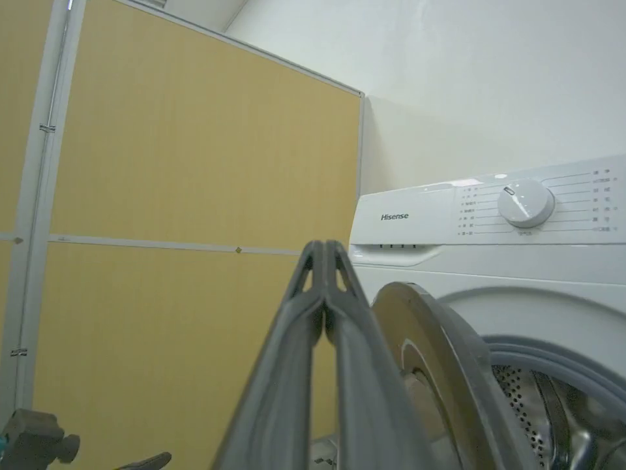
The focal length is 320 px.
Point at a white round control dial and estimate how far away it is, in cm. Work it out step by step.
Position in the image: (526, 202)
Opposite edges: (504, 186), (546, 220)
Apparent span = √((546 − 504)² + (220 − 186)²) = 54 px
Real span ≈ 6.0 cm
Depth = focal length × real span / apparent span = 320 × 6.0 / 54 = 35.6 cm
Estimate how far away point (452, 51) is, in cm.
78.1
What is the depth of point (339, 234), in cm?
99.5
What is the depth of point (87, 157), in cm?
64.3
